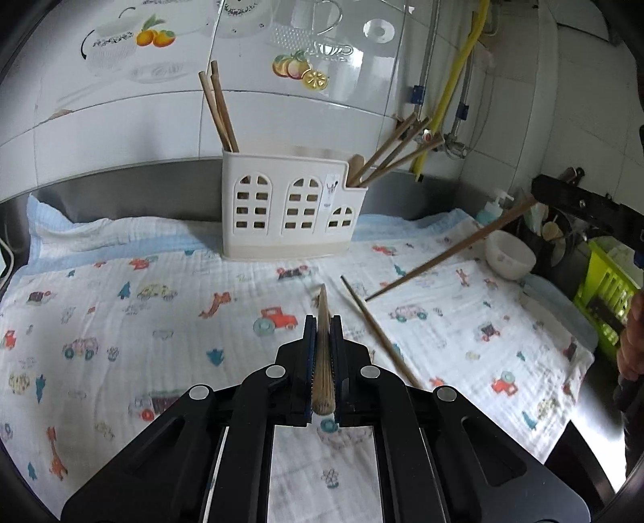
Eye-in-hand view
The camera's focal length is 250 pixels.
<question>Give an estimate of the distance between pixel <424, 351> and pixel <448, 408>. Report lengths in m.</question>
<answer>They're about 0.204 m apart.</answer>
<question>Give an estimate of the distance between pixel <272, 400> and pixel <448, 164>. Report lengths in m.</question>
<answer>They're about 0.677 m apart.</answer>
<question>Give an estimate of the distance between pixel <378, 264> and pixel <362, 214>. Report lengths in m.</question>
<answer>They're about 0.166 m apart.</answer>
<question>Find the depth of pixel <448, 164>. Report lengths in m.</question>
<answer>Pixel <448, 164> sits about 0.567 m away.</answer>
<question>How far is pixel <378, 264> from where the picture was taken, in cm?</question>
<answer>It's about 37.4 cm away.</answer>
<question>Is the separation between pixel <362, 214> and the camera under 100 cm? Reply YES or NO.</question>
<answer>YES.</answer>
